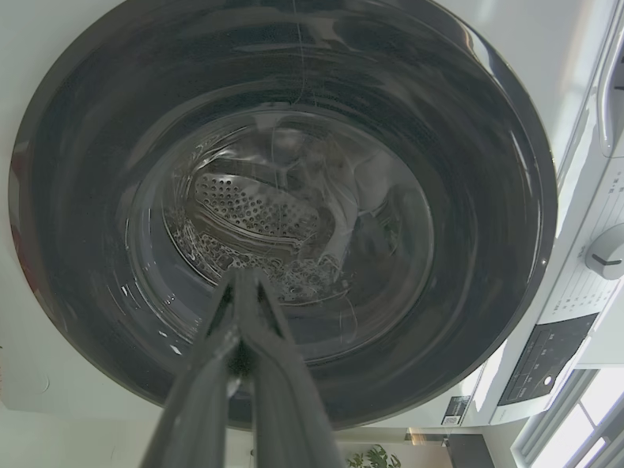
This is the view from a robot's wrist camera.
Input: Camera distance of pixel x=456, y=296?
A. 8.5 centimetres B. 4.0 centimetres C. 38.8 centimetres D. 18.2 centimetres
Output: C.
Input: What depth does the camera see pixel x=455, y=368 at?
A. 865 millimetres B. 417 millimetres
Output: B.
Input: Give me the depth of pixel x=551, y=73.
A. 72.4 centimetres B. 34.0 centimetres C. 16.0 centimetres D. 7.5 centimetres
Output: B.
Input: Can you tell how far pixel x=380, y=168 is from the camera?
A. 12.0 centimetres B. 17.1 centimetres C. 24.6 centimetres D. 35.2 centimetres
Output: D.
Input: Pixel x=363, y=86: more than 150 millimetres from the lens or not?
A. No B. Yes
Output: B.
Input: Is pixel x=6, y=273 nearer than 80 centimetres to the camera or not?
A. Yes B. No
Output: A.
